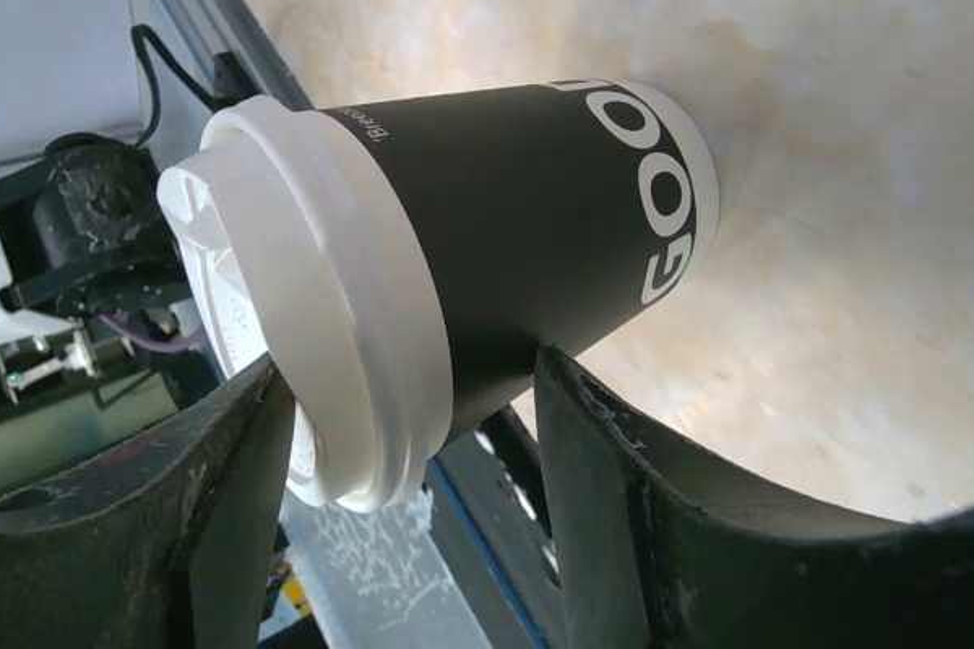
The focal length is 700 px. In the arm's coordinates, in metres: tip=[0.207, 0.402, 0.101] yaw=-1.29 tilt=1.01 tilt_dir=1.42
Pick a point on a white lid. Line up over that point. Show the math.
White lid: at (312, 287)
Going straight down, the gripper lands at: (684, 252)
Error right in the image: about 0.009 m (measured in the arm's xy plane; from this camera angle, the point appears left of the landing spot)
Error up in the image: about 0.031 m (measured in the arm's xy plane; from this camera angle, the point appears below the landing spot)
Image right, in the arm's axes = (cos(yaw), sin(yaw)) = (cos(-1.29), sin(-1.29)) = (0.277, -0.961)
Image up, in the arm's axes = (-sin(yaw), cos(yaw)) = (0.961, 0.277)
Move = error right * image right + error up * image up = 0.009 * (0.277, -0.961) + 0.031 * (0.961, 0.277) = (0.032, 0.000) m
New position = tip + move = (0.207, 0.402) + (0.032, 0.000) = (0.239, 0.402) m
Length of the move = sqrt(0.032^2 + 0.000^2) = 0.032 m
Lined up already (within 0.02 m)? 0.032 >= 0.02, so no
